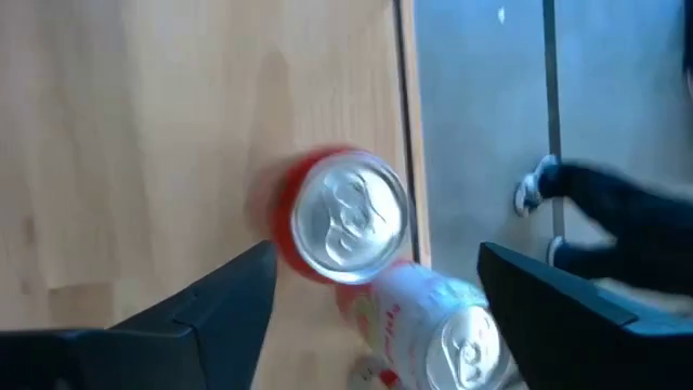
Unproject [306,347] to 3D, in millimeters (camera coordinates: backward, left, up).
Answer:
(-269, 35, -116)

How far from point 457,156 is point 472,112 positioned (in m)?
0.187

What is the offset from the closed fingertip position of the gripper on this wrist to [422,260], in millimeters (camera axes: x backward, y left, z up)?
(-199, -51, -38)

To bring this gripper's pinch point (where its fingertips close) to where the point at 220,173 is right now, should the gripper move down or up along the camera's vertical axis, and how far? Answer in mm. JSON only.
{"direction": "up", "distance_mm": 34}

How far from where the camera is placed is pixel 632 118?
5.877 feet

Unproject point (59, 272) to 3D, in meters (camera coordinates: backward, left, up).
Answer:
(-0.247, 0.210, -0.054)

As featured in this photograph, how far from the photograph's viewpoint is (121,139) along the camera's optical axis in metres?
0.259

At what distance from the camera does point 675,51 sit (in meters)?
1.912

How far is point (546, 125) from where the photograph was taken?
1496 millimetres

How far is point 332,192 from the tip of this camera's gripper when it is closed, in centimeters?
8.9

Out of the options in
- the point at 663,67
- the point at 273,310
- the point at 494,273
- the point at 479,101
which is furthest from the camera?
the point at 663,67

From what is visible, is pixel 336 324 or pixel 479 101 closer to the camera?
pixel 336 324

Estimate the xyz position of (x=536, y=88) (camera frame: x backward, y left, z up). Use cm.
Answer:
(-147.2, -77.4, 45.4)

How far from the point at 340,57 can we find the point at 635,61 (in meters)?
2.178

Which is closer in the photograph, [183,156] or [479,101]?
[183,156]

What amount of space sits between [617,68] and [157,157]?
85.57 inches

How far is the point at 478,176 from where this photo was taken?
136.2cm

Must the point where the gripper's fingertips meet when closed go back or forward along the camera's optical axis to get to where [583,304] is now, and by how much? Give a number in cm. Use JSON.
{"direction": "back", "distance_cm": 4.3}

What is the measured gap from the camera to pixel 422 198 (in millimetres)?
311

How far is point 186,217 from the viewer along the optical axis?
0.237 metres

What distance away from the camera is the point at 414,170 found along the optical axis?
0.302m

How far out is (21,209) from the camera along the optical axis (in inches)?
9.39

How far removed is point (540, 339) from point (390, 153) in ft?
0.742

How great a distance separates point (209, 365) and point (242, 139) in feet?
0.674

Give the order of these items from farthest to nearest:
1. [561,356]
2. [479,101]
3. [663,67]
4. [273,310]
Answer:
[663,67] > [479,101] > [273,310] > [561,356]

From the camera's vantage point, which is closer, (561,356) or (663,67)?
(561,356)

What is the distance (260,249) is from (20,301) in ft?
0.846
